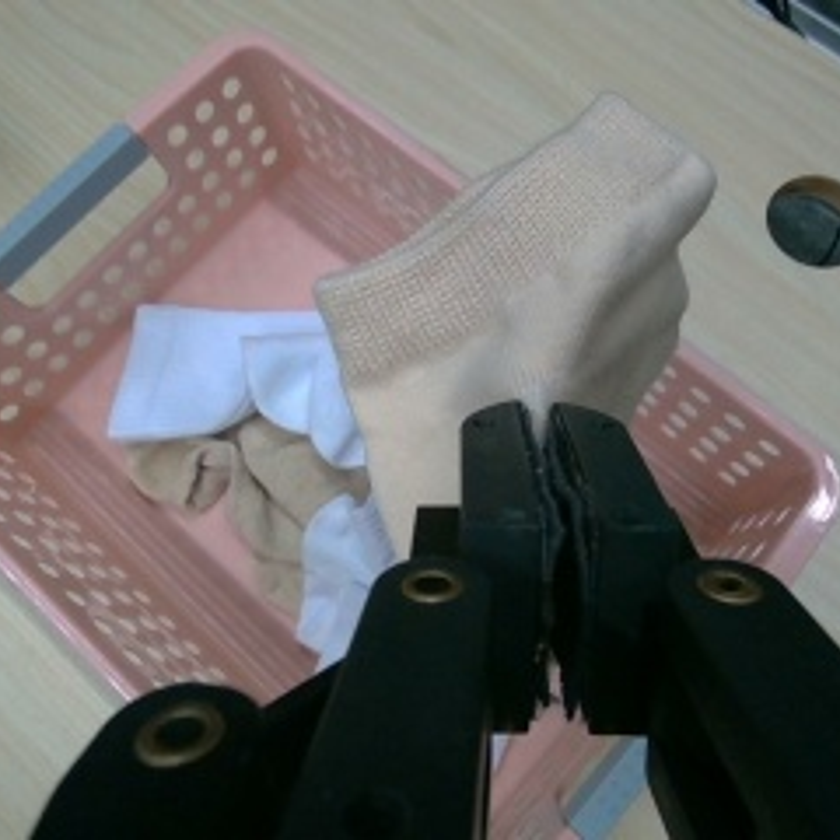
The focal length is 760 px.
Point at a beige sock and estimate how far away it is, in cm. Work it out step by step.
Position in the image: (519, 306)
Edge pixels: (361, 422), (713, 193)
Size in pixels = √((713 - 361)² + (422 - 193)²) = 420 px
Real size ≈ 8.0 cm
Distance from the camera = focal length × real size / size in pixels = 760 × 8.0 / 420 = 14.5 cm
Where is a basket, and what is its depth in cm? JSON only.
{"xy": [299, 187], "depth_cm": 37.5}
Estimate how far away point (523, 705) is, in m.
0.082
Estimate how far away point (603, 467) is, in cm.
8.9
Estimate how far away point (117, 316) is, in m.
0.346
